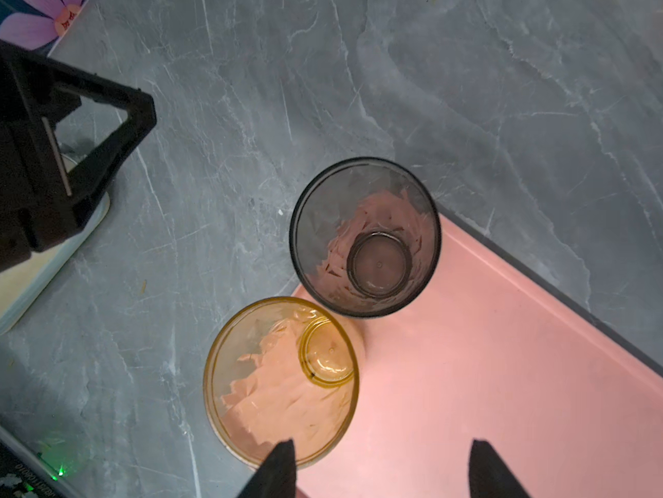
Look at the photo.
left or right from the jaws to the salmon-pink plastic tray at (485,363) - right
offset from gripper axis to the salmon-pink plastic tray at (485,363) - right 99 millimeters / down 124 millimeters
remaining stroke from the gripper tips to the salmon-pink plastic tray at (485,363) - 179 millimeters
